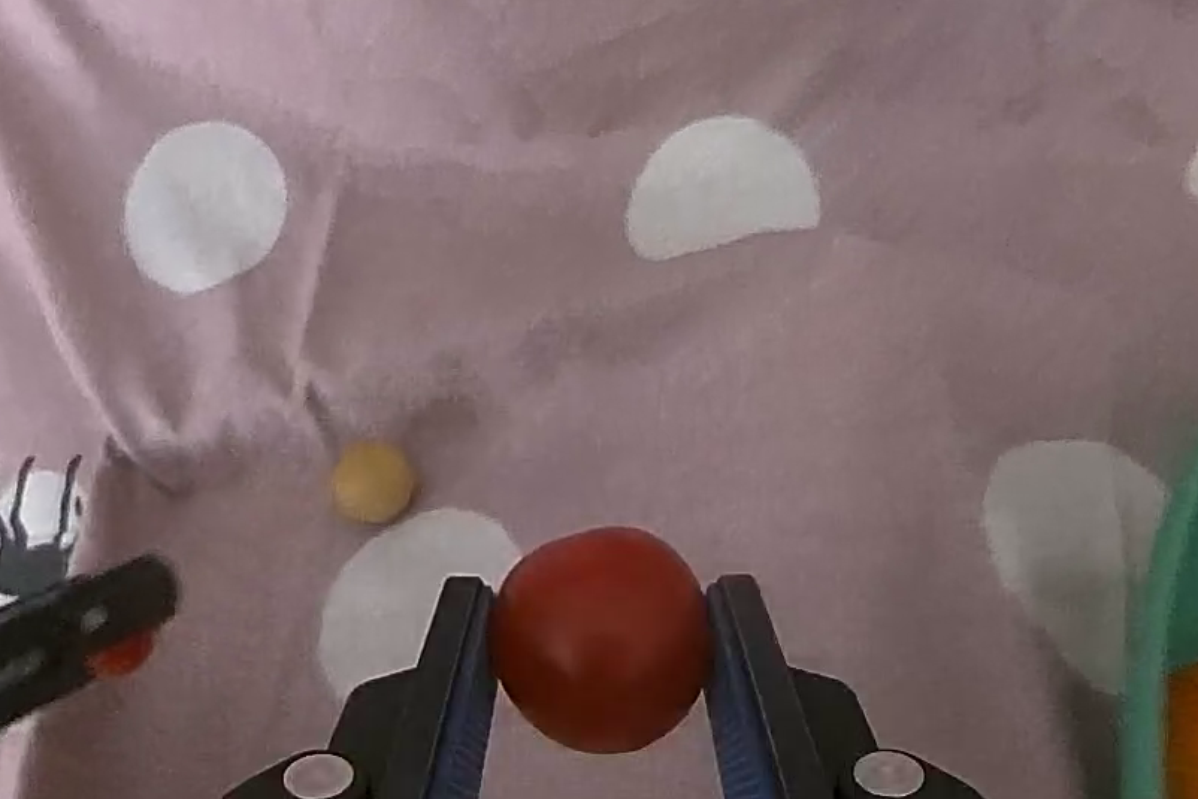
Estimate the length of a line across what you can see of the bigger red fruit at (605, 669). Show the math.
Physical span ≈ 2.9 cm
Edge pixels: (580, 533), (621, 752)
Span in the image = √((621 − 580)² + (752 − 533)²) = 223 px
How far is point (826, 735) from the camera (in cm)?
8.8
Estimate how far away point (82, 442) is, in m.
0.322
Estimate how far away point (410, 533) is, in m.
0.284
